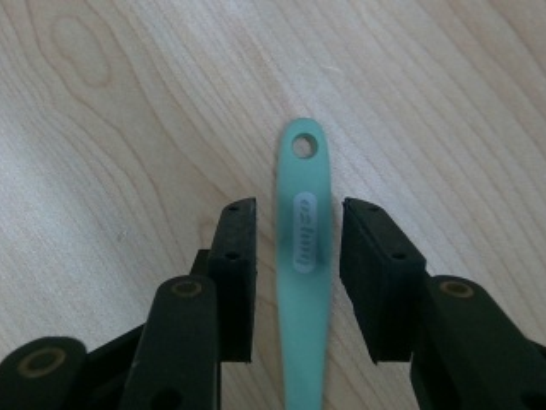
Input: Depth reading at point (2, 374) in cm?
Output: It's 5.2 cm away.
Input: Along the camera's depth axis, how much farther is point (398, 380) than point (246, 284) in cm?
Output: Roughly 5.5 cm farther from the camera.
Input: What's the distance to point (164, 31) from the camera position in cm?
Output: Somewhere near 11.5 cm.
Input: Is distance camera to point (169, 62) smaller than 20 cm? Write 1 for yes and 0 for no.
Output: 1
